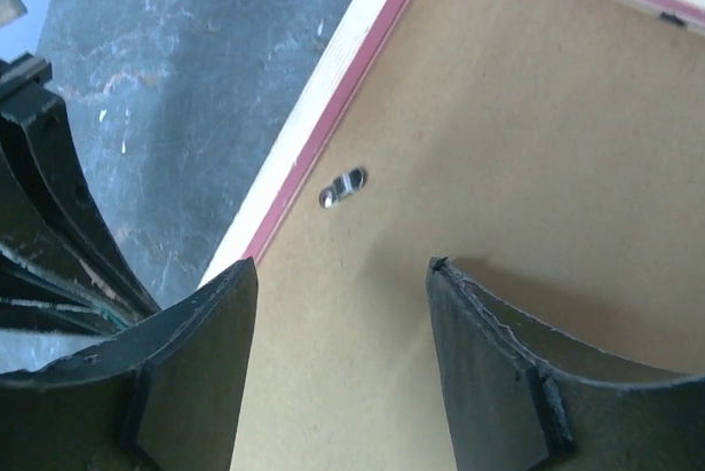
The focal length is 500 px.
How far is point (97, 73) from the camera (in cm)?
36.4
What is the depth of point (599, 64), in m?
0.131
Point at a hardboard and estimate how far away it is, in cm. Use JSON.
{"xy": [593, 154], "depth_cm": 13.0}
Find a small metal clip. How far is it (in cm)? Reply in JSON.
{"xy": [347, 183], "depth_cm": 18.6}
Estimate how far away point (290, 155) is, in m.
0.193
